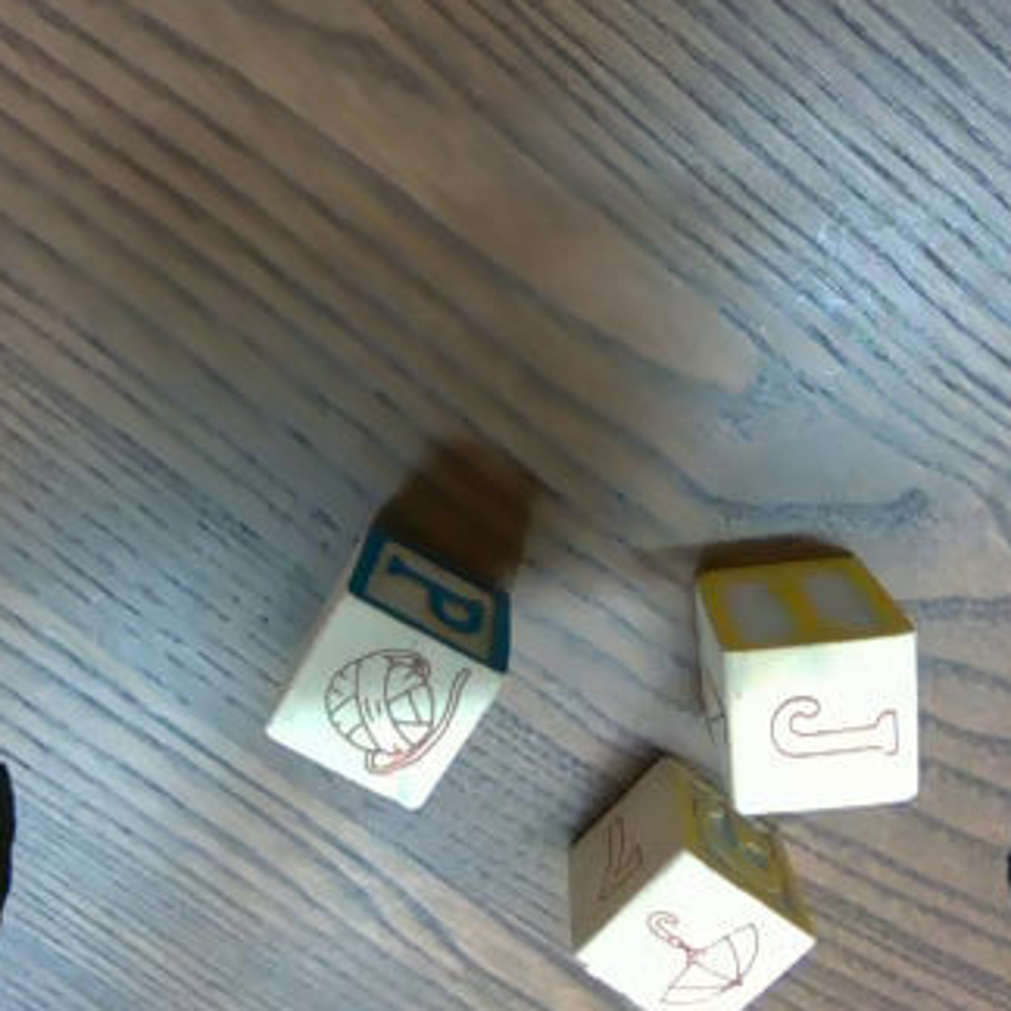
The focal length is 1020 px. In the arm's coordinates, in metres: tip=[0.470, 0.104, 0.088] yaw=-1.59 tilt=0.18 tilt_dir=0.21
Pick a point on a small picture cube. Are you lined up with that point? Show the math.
Small picture cube: at (394, 678)
Where the gripper would land: (488, 500)
Offset right in the image: about -0.014 m
Offset up in the image: about -0.020 m
Image right, in the arm's axes = (cos(yaw), sin(yaw)) = (cos(-1.59), sin(-1.59)) = (-0.019, -1.000)
Image up, in the arm's axes = (-sin(yaw), cos(yaw)) = (1.000, -0.019)
Move = offset right * image right + offset up * image up = -0.014 * (-0.019, -1.000) + (-0.020) * (1.000, -0.019) = (-0.020, 0.014) m
New position = tip + move = (0.470, 0.104) + (-0.020, 0.014) = (0.450, 0.118) m
Length of the move = sqrt((-0.020)^2 + 0.014^2) = 0.024 m
Lined up (within 0.02 m)? 0.024 >= 0.02, so no
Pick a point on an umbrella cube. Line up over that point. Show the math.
Umbrella cube: at (694, 925)
Where the gripper would land: (488, 500)
Offset right in the image: about 0.037 m
Offset up in the image: about -0.066 m
Image right, in the arm's axes = (cos(yaw), sin(yaw)) = (cos(-1.59), sin(-1.59)) = (-0.019, -1.000)
Image up, in the arm's axes = (-sin(yaw), cos(yaw)) = (1.000, -0.019)
Move = offset right * image right + offset up * image up = 0.037 * (-0.019, -1.000) + (-0.066) * (1.000, -0.019) = (-0.067, -0.036) m
New position = tip + move = (0.470, 0.104) + (-0.067, -0.036) = (0.403, 0.068) m
Length of the move = sqrt((-0.067)^2 + (-0.036)^2) = 0.076 m
Lined up to begin with (within 0.02 m)? 0.076 >= 0.02, so no
